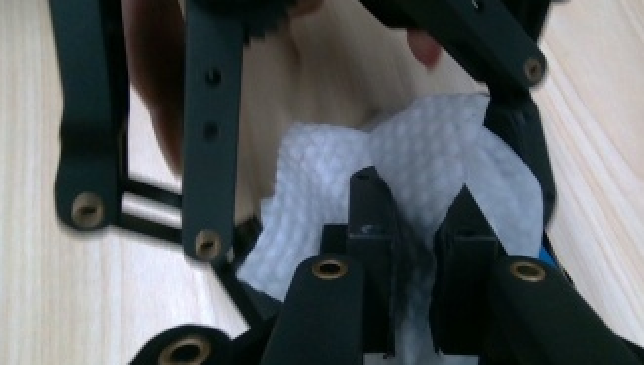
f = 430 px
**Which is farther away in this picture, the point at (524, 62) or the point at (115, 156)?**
the point at (524, 62)

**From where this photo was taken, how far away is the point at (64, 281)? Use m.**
roughly 0.134 m

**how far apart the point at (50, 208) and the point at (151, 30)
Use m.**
roughly 0.084 m

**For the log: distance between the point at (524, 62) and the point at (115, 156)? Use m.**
roughly 0.092 m

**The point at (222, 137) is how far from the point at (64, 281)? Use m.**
roughly 0.086 m

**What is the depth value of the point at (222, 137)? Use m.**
roughly 0.083 m

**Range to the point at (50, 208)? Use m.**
roughly 0.143 m

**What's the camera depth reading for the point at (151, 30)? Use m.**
roughly 0.088 m

